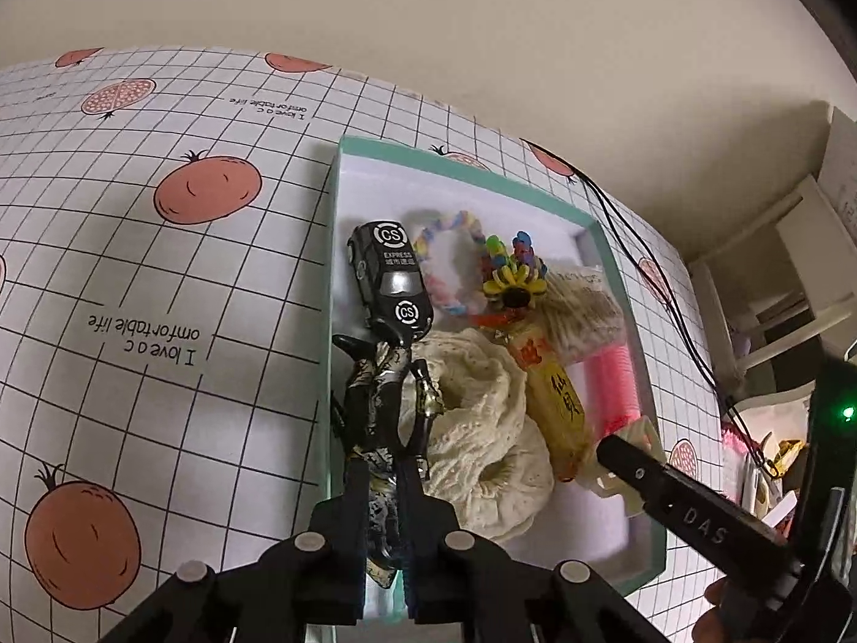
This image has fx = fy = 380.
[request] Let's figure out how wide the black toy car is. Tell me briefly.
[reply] 1.3 in or so.
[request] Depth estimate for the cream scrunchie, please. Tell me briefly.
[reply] Around 5.8 in.
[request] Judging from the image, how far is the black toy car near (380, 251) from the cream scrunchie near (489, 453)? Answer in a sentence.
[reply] They're about 4.2 in apart.
